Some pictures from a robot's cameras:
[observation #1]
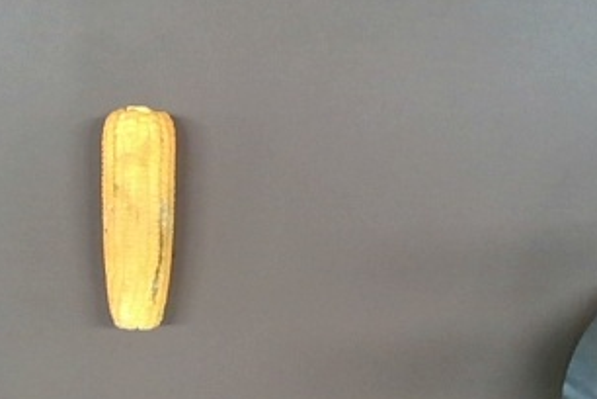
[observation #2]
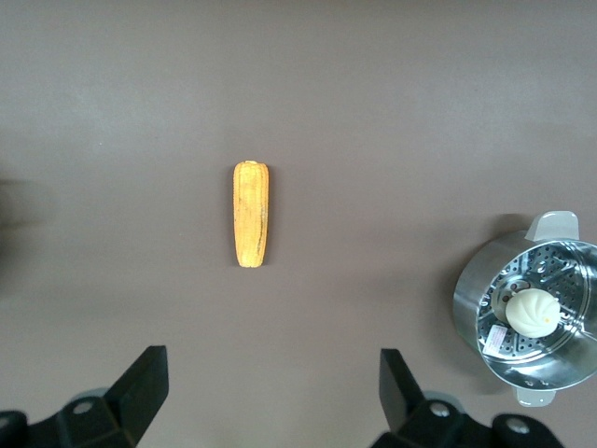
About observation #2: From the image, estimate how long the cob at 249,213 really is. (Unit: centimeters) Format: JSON {"result_cm": 15.4}
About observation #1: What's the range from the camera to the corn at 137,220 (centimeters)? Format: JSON {"result_cm": 51.1}
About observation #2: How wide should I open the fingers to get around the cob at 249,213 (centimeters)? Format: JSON {"result_cm": 4.9}
